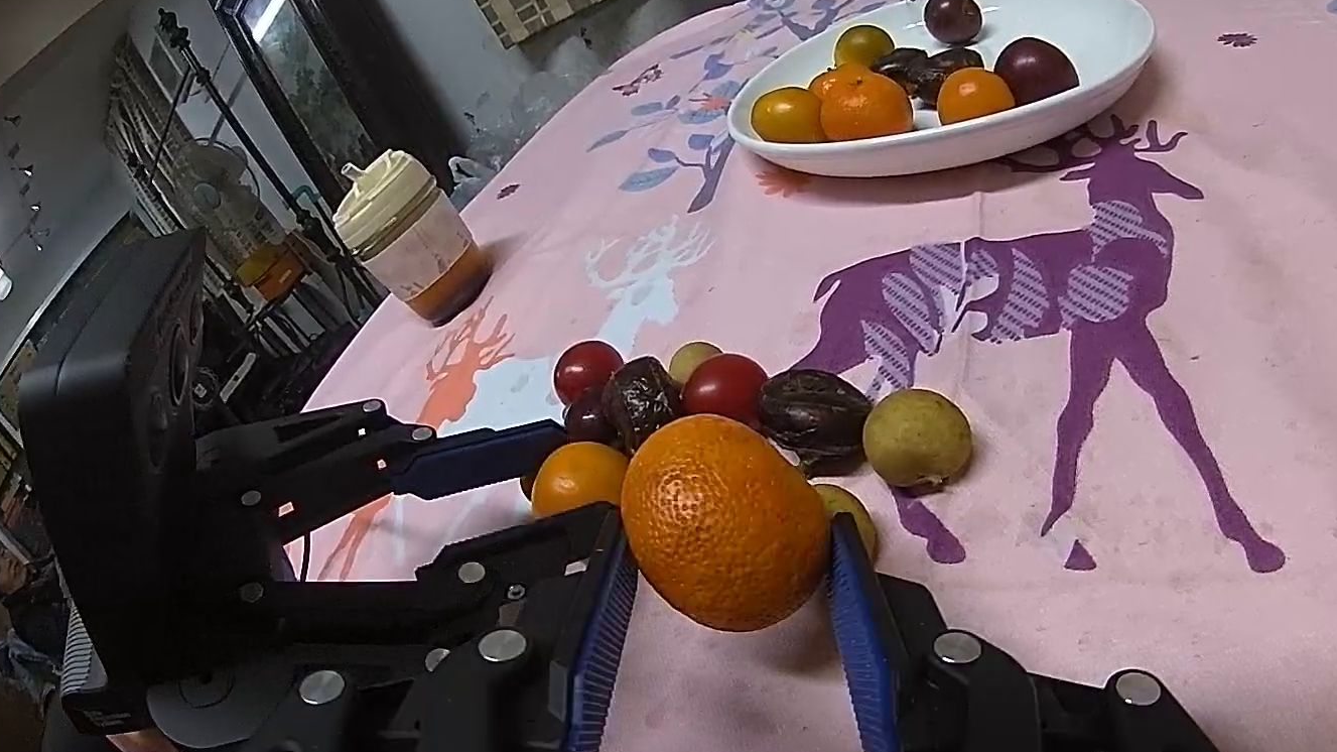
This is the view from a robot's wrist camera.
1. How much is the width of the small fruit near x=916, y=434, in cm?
3 cm.
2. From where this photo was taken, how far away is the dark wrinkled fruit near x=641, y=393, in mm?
195 mm.
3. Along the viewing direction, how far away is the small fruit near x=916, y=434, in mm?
155 mm.
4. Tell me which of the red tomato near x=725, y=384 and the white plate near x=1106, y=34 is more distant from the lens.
The white plate.
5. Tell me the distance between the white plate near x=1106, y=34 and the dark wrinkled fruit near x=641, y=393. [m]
0.32 m.
